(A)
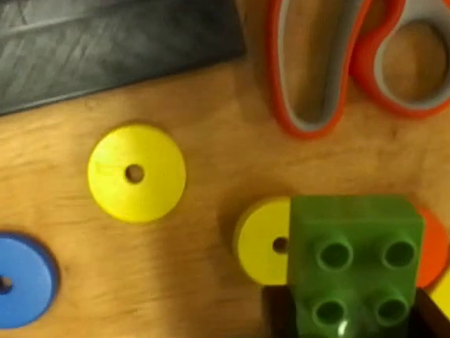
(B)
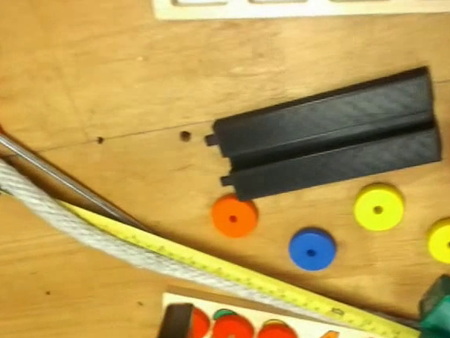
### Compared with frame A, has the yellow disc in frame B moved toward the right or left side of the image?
right

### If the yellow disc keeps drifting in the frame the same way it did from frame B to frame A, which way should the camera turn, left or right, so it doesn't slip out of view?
left

